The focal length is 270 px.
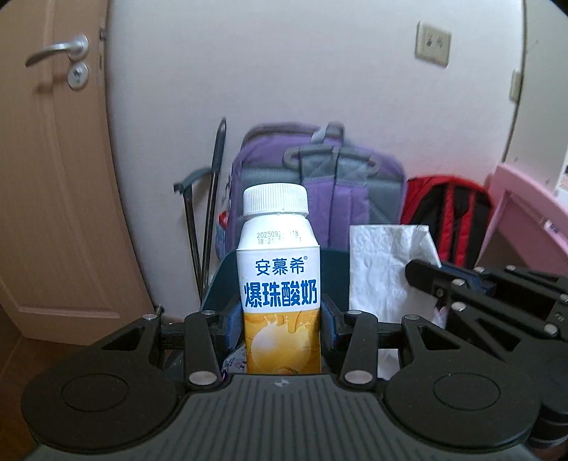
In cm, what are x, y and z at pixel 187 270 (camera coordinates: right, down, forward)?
(-28.7, 11.1, 78.4)

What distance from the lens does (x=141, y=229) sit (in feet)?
2.300

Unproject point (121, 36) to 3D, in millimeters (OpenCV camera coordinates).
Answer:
(-361, -453, 394)

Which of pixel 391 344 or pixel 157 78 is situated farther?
pixel 157 78

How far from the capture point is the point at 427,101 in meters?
0.471

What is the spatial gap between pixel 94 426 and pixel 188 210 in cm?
56.2

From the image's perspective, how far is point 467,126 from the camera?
0.485 meters

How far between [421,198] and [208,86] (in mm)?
517

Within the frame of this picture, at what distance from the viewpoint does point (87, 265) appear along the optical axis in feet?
2.029

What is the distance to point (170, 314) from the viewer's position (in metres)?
0.922

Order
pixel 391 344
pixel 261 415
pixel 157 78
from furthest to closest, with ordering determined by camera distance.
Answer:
pixel 157 78, pixel 391 344, pixel 261 415

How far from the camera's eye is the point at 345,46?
42.6cm

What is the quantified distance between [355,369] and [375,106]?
562 millimetres

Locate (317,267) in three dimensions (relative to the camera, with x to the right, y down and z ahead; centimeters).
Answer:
(1.9, 1.7, 13.5)

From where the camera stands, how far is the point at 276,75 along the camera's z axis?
1.551 feet

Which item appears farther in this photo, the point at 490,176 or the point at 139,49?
the point at 490,176

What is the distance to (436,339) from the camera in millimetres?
77

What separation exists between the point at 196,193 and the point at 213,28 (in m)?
0.389

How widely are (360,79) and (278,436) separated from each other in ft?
1.905

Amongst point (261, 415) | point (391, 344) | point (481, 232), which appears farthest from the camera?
point (481, 232)

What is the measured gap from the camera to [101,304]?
2.353ft

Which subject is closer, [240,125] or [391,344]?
[391,344]

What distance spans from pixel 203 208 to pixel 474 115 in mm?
711
